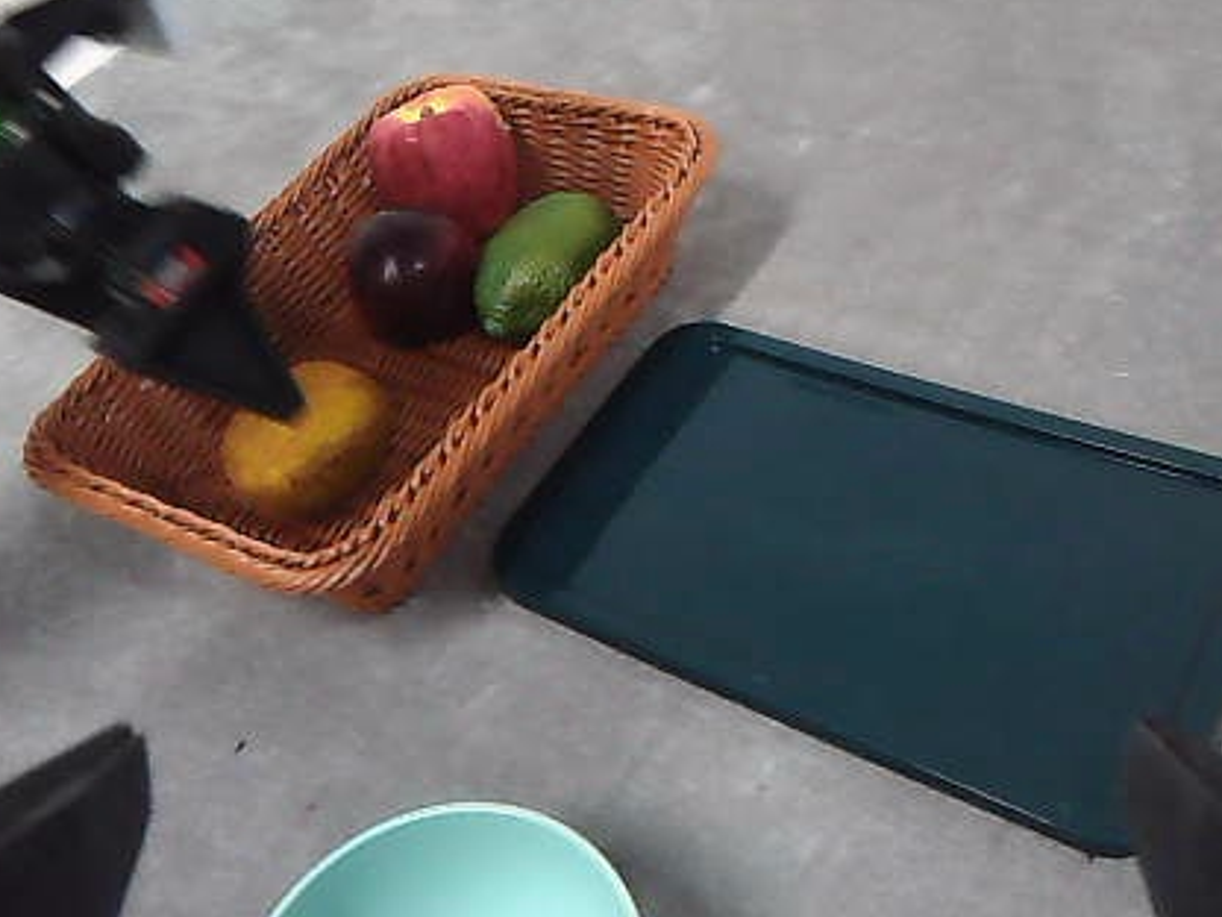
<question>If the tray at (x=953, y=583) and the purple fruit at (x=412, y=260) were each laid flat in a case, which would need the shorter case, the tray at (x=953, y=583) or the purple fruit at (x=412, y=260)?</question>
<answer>the purple fruit</answer>
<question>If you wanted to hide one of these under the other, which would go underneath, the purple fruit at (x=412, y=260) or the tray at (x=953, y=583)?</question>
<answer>the purple fruit</answer>
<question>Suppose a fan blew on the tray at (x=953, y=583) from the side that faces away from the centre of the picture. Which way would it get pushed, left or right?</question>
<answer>left</answer>
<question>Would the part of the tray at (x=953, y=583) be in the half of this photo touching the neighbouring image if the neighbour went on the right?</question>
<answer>yes</answer>
